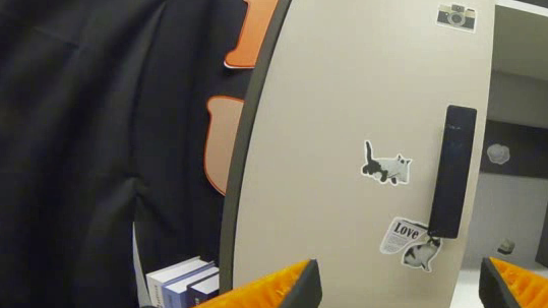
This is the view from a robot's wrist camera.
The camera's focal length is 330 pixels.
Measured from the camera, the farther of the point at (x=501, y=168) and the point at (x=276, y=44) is the point at (x=501, y=168).
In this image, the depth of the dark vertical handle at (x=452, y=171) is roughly 27.6 cm.
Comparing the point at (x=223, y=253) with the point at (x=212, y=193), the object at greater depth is the point at (x=212, y=193).
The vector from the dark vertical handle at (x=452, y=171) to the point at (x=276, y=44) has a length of 26.4 cm.
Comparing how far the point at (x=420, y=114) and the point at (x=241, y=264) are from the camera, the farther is the point at (x=241, y=264).
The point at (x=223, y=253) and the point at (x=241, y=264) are 2.7 cm apart.
